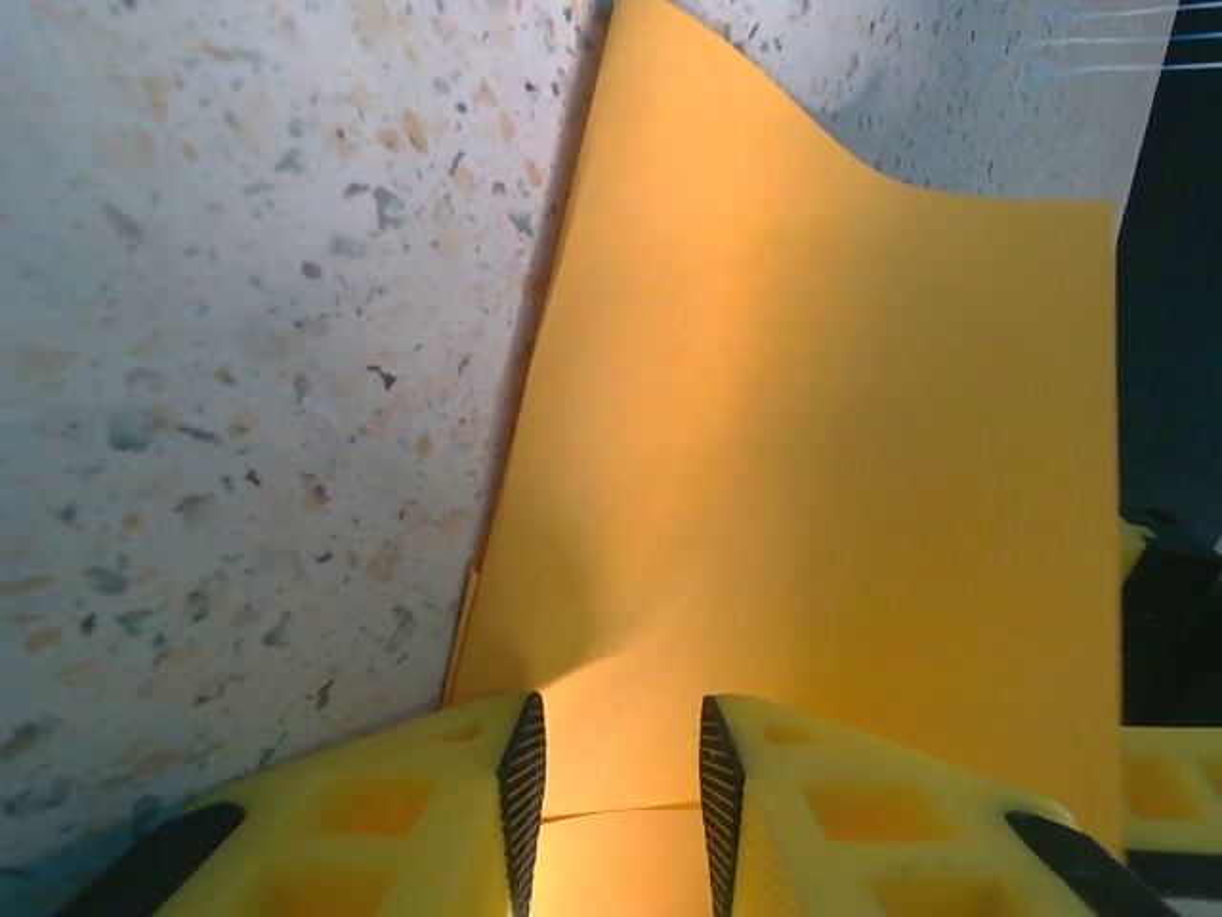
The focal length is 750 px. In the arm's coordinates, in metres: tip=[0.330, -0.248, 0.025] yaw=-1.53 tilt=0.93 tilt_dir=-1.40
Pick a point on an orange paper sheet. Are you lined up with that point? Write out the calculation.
Orange paper sheet: pixel (812, 472)
Where the gripper would land, going straight down: (569, 703)
Offset right in the image ≈ 0.046 m
Offset up in the image ≈ 0.021 m
Image right, in the arm's axes = (cos(yaw), sin(yaw)) = (cos(-1.53), sin(-1.53)) = (0.041, -0.999)
Image up, in the arm's axes = (-sin(yaw), cos(yaw)) = (0.999, 0.041)
Move = offset right × image right + offset up × image up = 0.046 × (0.041, -0.999) + 0.021 × (0.999, 0.041) = (0.023, -0.045) m
Target = tip + move = (0.330, -0.248) + (0.023, -0.045) = (0.353, -0.293) m
Length of the move = √(0.023² + (-0.045)²) = 0.051 m
Lined up (within 0.02 m)? 0.051 ≥ 0.02, so no
